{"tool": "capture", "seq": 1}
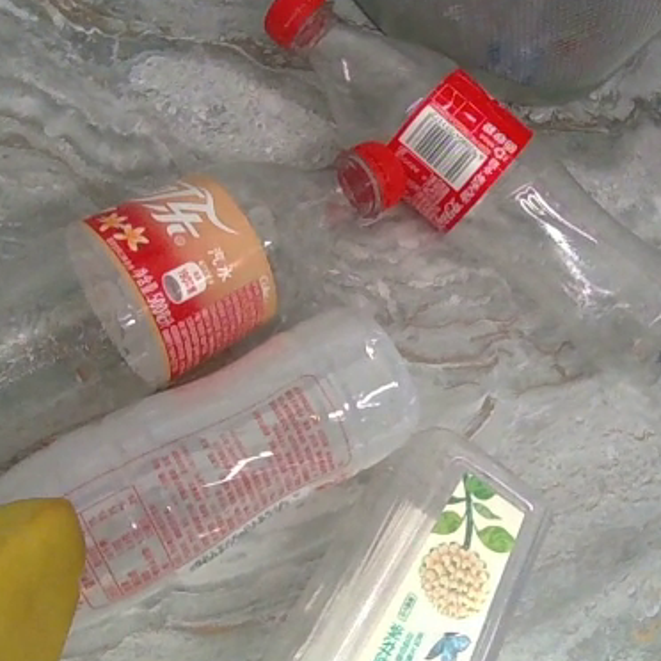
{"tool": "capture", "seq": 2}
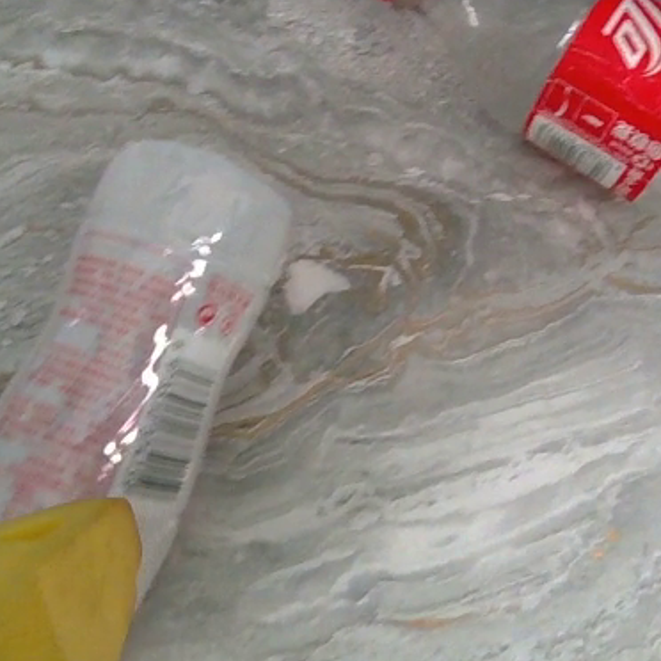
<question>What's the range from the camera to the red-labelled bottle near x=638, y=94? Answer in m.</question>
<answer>Depth: 0.212 m.</answer>
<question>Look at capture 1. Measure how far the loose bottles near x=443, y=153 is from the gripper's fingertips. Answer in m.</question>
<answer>approx 0.220 m</answer>
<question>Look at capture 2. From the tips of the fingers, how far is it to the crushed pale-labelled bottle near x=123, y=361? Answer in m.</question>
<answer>roughly 0.111 m</answer>
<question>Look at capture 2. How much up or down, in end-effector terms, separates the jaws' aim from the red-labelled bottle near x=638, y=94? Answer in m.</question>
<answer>About 0.029 m up.</answer>
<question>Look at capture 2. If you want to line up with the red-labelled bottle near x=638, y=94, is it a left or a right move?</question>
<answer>The red-labelled bottle near x=638, y=94? right.</answer>
